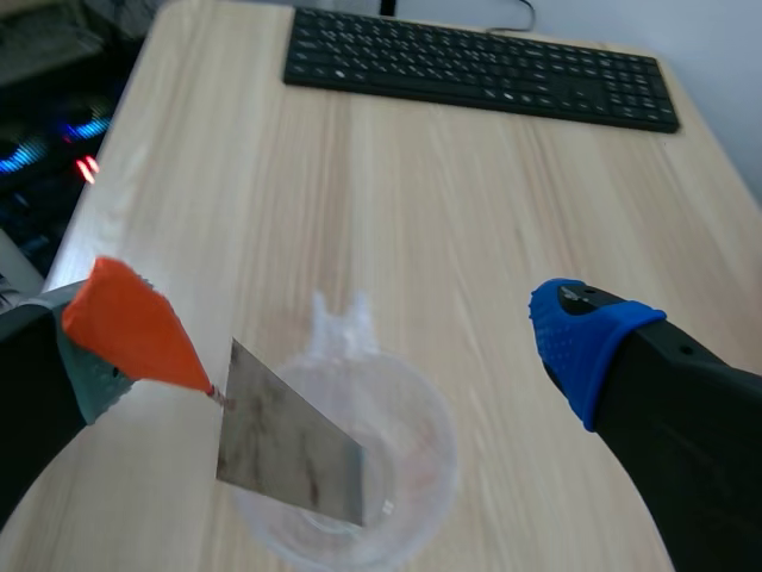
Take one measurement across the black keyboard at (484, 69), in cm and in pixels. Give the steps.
True size ≈ 40.6 cm
Edges: (288, 45), (666, 93)
Size in pixels = √((666 − 288)² + (93 − 45)²) = 381 px
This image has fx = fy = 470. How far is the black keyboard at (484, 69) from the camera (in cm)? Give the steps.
Depth = focal length × true size / size in pixels = 470 × 40.6 / 381 = 50.1 cm
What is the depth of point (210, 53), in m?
0.456
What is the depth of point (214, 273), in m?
0.323
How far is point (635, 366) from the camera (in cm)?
8.3
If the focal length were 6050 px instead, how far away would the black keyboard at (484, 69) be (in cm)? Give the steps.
Depth = focal length × true size / size in pixels = 6050 × 40.6 / 381 = 644.7 cm
